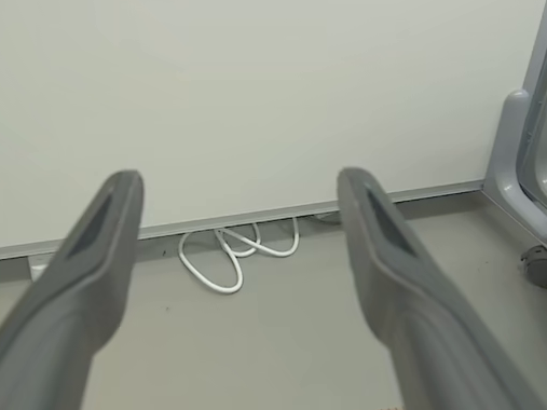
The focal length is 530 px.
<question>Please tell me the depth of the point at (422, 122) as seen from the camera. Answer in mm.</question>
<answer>807 mm.</answer>
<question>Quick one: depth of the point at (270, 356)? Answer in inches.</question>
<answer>28.0 in.</answer>
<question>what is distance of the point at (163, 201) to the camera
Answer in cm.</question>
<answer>77.1 cm.</answer>
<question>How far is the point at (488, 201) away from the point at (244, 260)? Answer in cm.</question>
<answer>47.4 cm.</answer>
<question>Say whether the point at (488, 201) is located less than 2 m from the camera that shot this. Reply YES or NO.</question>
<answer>YES.</answer>
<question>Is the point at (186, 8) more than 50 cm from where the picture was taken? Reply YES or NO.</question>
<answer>YES.</answer>
